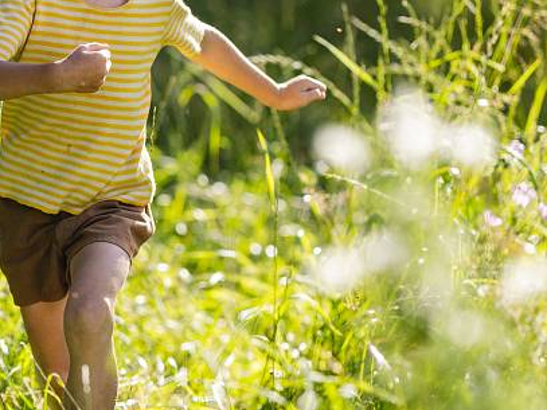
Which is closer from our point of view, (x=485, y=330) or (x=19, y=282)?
(x=485, y=330)

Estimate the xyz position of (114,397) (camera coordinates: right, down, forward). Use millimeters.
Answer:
(-325, 394, 5675)

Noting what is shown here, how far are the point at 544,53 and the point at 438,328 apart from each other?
22.8ft

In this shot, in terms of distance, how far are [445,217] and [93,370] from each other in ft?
3.32

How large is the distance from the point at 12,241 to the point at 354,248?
128cm

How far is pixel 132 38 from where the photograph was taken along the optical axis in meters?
5.89

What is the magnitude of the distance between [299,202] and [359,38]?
4.04 meters

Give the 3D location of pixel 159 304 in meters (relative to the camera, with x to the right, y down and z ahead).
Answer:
(-0.30, 0.26, 7.34)

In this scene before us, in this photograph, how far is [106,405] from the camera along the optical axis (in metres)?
5.65

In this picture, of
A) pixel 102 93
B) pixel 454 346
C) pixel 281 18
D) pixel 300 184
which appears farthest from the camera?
pixel 281 18

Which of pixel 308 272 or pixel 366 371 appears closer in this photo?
pixel 366 371

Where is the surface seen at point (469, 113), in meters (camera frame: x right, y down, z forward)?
(0.46, -0.21, 6.51)

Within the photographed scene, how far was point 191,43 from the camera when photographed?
6128 millimetres

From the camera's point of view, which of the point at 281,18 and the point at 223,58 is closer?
the point at 223,58

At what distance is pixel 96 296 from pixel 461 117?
1.47 metres

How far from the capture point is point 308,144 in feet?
36.8

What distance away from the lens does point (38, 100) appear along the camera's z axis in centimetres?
588

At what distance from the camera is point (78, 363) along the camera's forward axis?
5568mm

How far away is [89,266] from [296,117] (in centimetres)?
589

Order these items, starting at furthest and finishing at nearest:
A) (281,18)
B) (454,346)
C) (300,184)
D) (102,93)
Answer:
(281,18) → (300,184) → (102,93) → (454,346)

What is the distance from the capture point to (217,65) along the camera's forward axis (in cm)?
623

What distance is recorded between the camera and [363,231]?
759 cm

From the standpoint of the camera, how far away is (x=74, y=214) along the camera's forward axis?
589 centimetres
